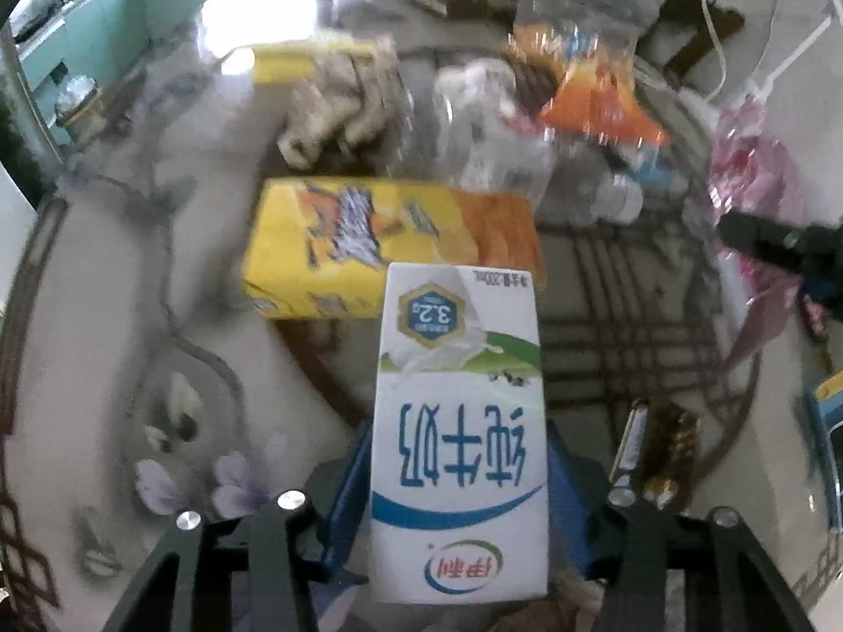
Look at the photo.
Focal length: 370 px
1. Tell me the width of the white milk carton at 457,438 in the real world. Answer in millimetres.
about 51 mm
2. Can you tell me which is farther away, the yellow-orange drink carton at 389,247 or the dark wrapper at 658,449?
the dark wrapper
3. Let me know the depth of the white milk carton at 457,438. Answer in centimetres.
about 10.1 cm
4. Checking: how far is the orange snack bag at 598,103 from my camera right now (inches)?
about 9.3 in
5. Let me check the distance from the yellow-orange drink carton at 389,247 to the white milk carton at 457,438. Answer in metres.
about 0.086 m
